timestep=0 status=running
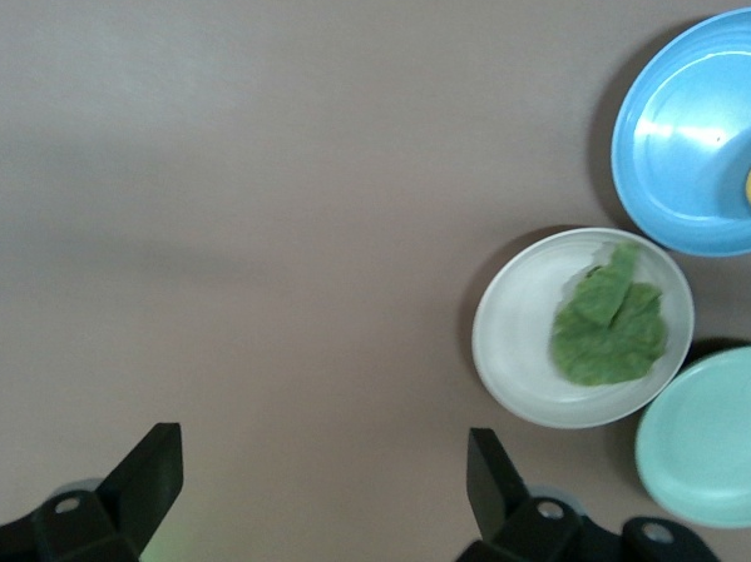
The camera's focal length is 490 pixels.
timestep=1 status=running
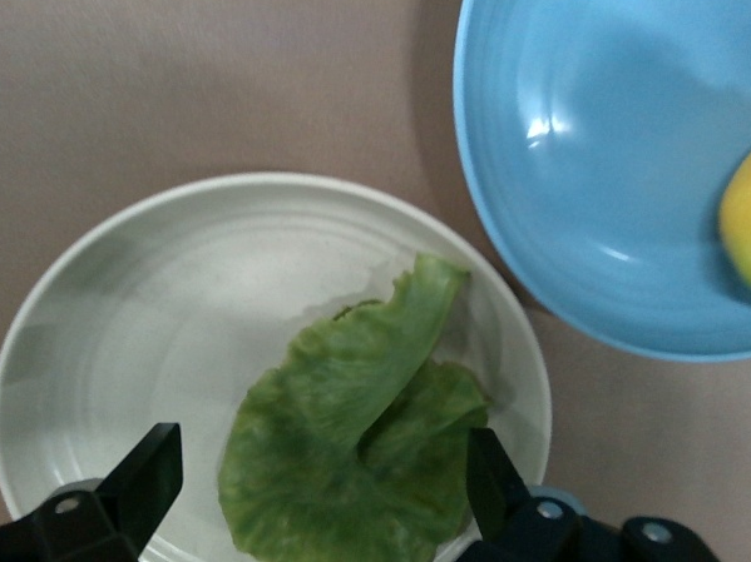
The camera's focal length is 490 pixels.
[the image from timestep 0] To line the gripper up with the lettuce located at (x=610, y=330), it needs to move 0.244 m to the right.
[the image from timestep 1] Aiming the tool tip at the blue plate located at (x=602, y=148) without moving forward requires 0.098 m to the right and 0.104 m up.
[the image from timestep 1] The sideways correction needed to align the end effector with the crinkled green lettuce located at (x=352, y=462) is 0.009 m to the right.
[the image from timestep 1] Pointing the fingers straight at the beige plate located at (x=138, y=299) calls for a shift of 0.068 m to the left and 0.049 m up.
